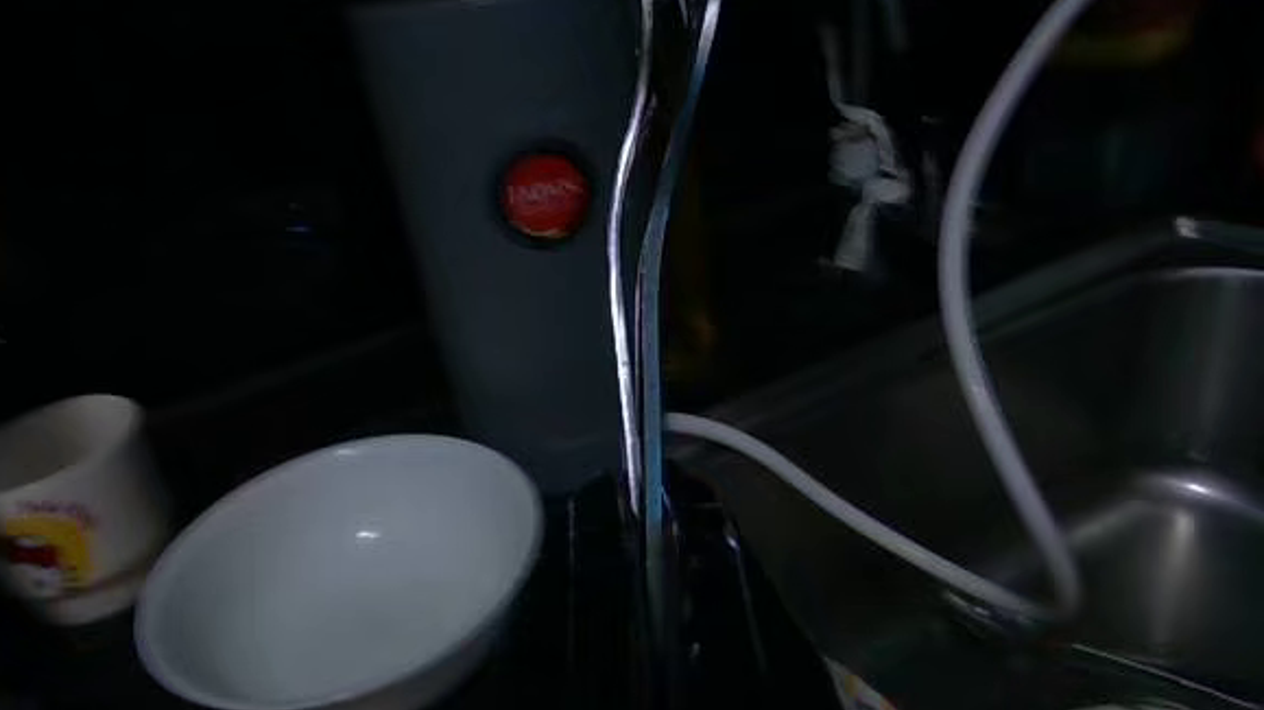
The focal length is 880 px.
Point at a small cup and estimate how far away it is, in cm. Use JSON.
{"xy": [57, 494], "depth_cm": 36.1}
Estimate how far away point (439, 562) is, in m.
0.370
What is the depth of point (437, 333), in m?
0.412
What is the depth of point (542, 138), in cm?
35.9
